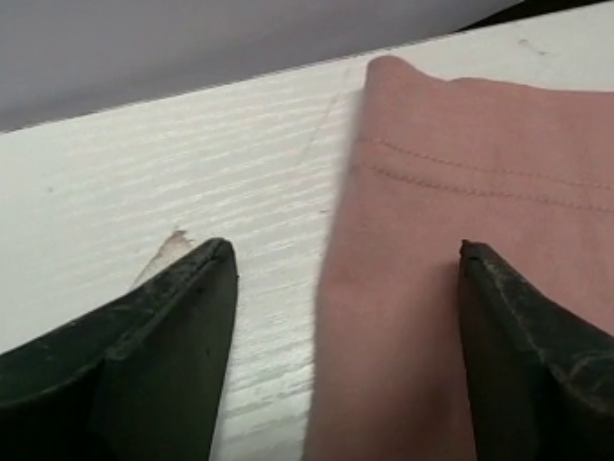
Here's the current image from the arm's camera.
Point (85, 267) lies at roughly 16 centimeters from the camera.
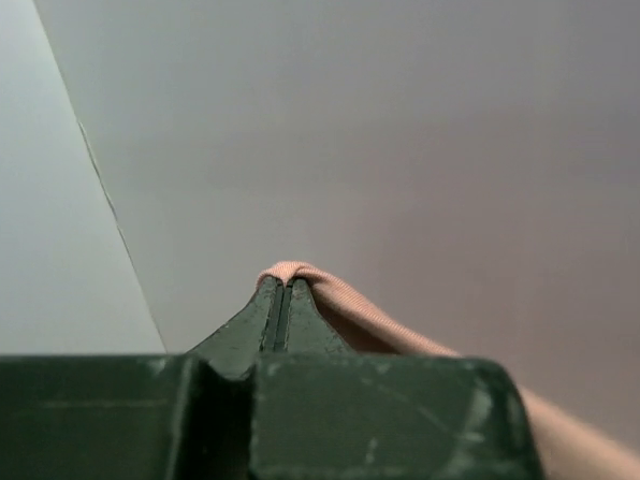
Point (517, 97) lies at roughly 29 centimeters from the camera.
